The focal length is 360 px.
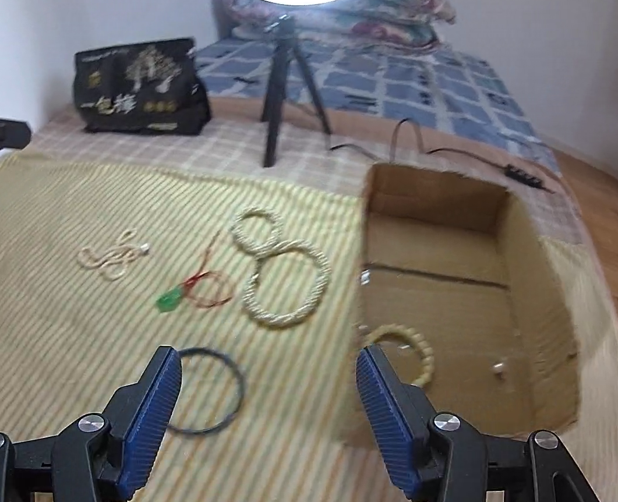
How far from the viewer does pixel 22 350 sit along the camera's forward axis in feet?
0.76

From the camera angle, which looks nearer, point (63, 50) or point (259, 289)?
point (259, 289)

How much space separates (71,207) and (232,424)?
0.33 m

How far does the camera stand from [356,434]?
218 mm

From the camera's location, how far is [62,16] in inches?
18.73

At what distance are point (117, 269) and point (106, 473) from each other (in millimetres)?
291

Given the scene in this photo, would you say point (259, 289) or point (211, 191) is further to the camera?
point (211, 191)

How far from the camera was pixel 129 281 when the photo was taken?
299 millimetres

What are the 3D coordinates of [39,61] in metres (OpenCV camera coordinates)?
(-0.504, -0.376, 0.472)

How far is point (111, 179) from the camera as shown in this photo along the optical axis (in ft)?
1.35

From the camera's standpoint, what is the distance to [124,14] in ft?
2.12

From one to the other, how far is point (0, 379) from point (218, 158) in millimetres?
372

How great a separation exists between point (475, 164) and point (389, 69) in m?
0.55

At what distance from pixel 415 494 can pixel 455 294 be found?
0.27 metres

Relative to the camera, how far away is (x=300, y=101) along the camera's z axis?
65.4cm

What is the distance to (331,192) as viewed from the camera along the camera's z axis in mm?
415

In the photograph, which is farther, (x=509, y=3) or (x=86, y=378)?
(x=509, y=3)

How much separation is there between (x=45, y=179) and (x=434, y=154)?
57.5cm

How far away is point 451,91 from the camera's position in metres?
0.82

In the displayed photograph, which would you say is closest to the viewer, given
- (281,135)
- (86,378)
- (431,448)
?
(431,448)

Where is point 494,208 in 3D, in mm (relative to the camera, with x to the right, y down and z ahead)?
(206, -47, 356)

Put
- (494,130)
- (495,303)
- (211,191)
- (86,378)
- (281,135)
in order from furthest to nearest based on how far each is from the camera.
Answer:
(494,130)
(281,135)
(211,191)
(495,303)
(86,378)

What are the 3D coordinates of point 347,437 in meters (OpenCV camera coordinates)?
(0.029, 0.126, 0.220)
